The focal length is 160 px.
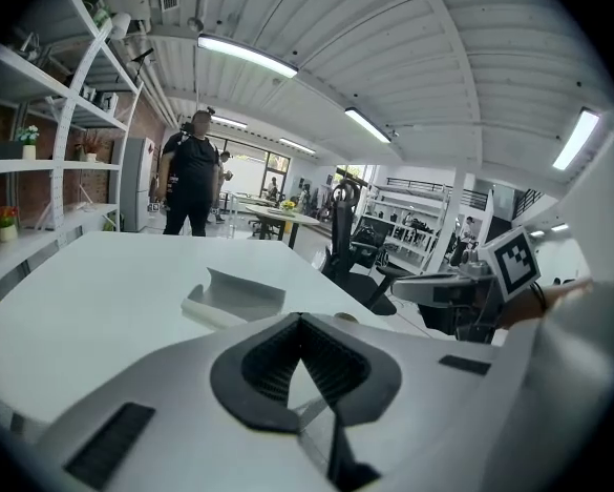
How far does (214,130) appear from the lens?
378.2 cm

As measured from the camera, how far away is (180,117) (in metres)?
2.936

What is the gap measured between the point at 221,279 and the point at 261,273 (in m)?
0.157

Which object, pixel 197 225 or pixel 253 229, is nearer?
pixel 197 225

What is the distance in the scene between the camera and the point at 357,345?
7.4cm

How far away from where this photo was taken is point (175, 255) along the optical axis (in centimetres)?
37.1

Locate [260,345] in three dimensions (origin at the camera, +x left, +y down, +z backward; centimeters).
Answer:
(2.4, 5.4, -7.6)

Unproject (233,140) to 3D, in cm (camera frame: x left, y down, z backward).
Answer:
(231.8, -337.0, -413.2)

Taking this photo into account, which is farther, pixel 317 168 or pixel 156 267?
pixel 317 168

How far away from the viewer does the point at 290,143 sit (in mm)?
3987

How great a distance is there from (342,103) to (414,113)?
1.211 m

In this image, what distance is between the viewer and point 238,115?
113.56 inches

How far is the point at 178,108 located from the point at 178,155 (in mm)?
3905

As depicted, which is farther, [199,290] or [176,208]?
[176,208]

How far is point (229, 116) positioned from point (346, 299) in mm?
5008

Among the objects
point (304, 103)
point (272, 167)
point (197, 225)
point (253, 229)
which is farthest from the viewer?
point (272, 167)

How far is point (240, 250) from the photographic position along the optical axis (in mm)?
539

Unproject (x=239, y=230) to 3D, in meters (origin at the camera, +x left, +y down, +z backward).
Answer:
(1.527, -0.340, -3.401)

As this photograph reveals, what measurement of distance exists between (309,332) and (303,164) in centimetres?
541.2

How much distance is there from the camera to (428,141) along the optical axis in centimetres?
244.6

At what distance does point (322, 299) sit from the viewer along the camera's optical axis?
1.250 ft

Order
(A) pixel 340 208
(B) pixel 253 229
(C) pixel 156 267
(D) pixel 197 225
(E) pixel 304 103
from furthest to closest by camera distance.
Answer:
(B) pixel 253 229, (E) pixel 304 103, (D) pixel 197 225, (A) pixel 340 208, (C) pixel 156 267

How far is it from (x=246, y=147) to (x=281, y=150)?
3.900ft
